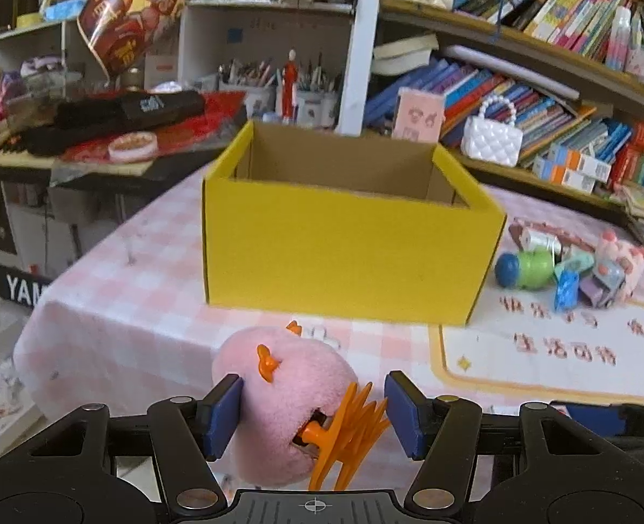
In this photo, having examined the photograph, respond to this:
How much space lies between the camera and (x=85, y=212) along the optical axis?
40.41 inches

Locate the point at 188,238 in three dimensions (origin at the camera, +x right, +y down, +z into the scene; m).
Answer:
(-0.148, -0.027, 0.432)

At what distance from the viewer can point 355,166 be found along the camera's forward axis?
19.48 inches

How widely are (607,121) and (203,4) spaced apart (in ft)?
3.197

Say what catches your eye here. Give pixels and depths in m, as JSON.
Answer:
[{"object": "white quilted handbag", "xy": [491, 140], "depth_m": 0.739}, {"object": "open yellow cardboard box", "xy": [348, 246], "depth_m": 0.314}, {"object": "bookshelf", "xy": [558, 89], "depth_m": 0.701}, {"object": "pink plush toy", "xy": [283, 397], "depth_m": 0.128}]

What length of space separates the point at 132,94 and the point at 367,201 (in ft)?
2.104

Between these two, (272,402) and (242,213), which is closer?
(272,402)

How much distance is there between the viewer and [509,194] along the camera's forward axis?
738 mm

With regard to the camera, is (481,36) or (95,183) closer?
(95,183)

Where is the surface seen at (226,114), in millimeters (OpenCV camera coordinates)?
(-183, -285, 730)

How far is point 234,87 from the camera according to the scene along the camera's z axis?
89.4 cm

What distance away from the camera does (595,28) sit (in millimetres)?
614

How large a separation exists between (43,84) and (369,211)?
3.040ft

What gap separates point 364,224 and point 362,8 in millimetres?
559

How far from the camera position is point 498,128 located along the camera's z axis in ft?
2.388

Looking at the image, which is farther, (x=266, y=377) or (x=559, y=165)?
(x=559, y=165)

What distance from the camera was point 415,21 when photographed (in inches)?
29.23

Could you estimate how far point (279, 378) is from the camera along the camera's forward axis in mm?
132
